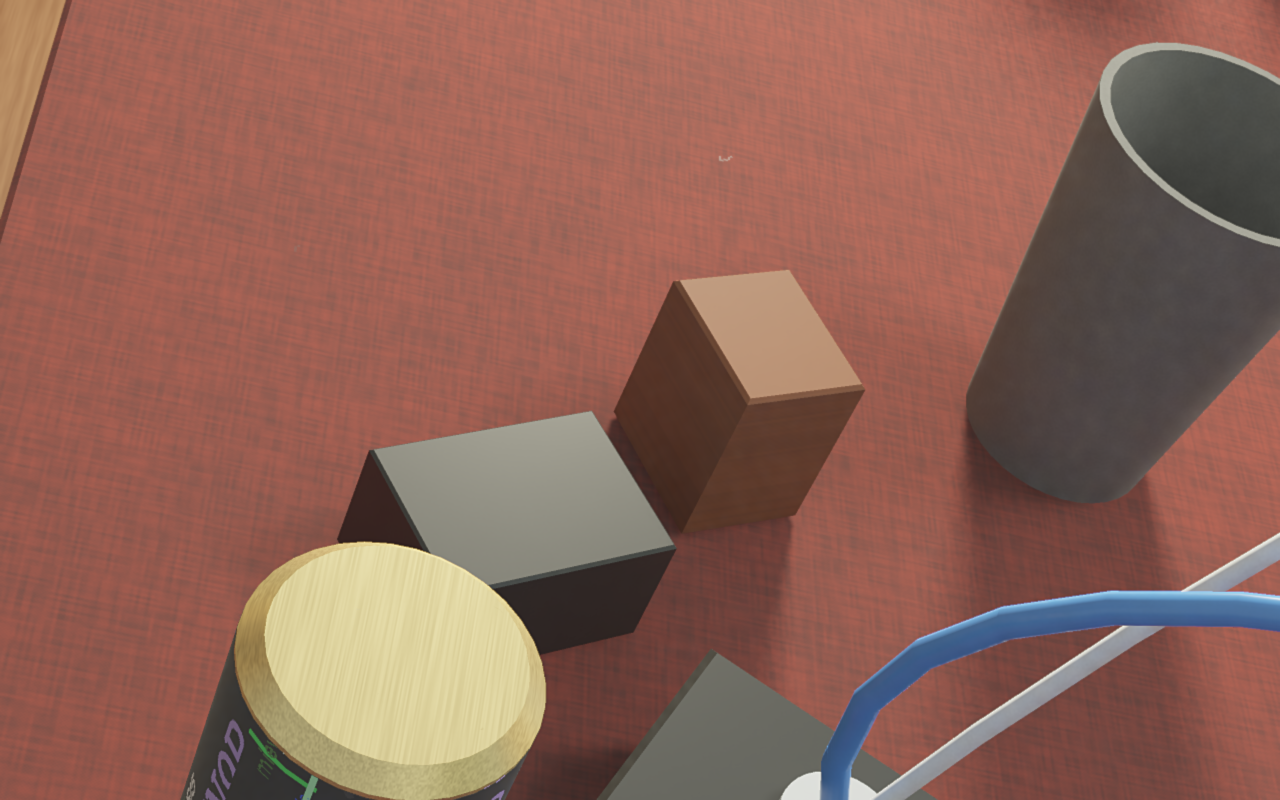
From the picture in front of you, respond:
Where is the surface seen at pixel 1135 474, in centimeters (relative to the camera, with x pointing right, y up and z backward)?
(14.2, -2.1, -67.5)

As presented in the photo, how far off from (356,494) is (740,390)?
0.10m

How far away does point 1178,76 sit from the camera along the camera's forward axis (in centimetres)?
65.1

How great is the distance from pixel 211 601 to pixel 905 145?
1.045 ft

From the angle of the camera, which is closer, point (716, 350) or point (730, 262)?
point (716, 350)

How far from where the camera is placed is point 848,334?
2.291ft

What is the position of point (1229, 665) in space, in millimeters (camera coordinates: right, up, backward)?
(163, -74, -652)

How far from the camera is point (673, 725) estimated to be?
51.9 centimetres

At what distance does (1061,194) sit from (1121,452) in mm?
78

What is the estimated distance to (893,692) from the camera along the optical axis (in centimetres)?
47.3

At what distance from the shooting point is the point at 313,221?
0.66m

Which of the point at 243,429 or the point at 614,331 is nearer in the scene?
the point at 243,429

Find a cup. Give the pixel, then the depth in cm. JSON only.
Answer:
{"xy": [1138, 275], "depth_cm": 61.3}

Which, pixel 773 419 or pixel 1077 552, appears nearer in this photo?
pixel 773 419

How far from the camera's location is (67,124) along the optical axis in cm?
65.2

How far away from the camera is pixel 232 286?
0.63 metres

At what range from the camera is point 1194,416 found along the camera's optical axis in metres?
0.66

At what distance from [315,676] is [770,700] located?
176mm
